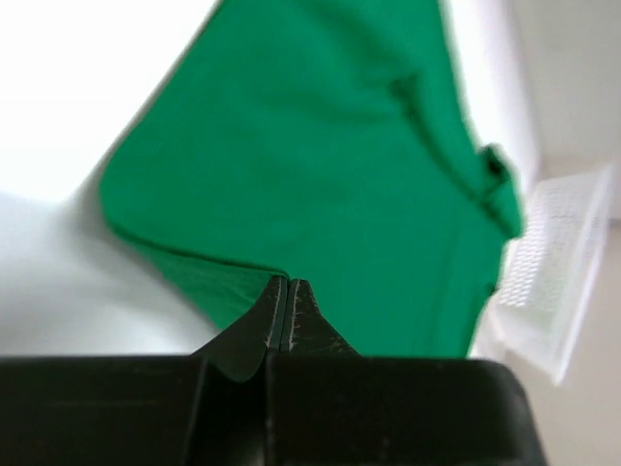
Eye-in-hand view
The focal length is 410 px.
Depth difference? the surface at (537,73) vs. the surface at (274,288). 17.3 inches.
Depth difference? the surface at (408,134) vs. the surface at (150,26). 7.5 inches.
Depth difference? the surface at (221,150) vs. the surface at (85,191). 2.0 inches.
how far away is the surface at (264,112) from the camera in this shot 9.7 inches.
